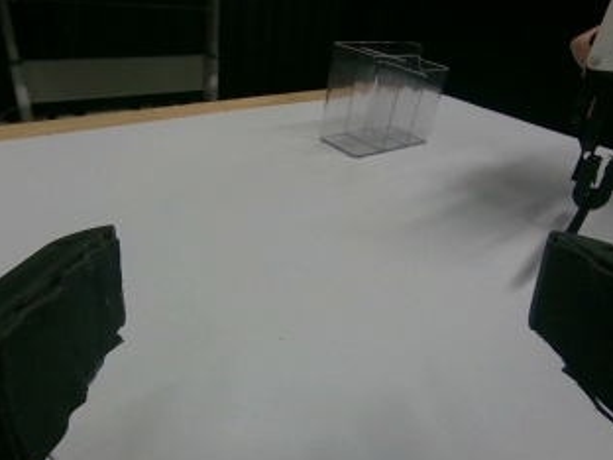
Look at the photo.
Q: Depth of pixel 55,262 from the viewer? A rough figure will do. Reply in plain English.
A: In this image, the depth of pixel 55,262 is roughly 7 cm.
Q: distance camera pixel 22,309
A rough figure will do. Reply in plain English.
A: Looking through the camera, pixel 22,309 is about 6 cm away.
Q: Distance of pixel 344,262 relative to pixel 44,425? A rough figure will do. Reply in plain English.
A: Between pixel 44,425 and pixel 344,262, the distance is 23 cm.
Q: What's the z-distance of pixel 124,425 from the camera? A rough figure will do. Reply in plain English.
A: Along the camera's viewing axis, pixel 124,425 is 17 cm out.
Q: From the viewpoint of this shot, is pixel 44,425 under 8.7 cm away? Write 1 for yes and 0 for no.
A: 1
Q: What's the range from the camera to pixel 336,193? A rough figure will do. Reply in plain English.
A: The depth at pixel 336,193 is 37 cm.
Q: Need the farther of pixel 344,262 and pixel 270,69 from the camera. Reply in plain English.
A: Measured from the camera, the farther of pixel 344,262 and pixel 270,69 is pixel 270,69.
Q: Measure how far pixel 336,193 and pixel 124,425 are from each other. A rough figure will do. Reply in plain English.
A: Measured point to point, pixel 336,193 and pixel 124,425 are 25 cm apart.
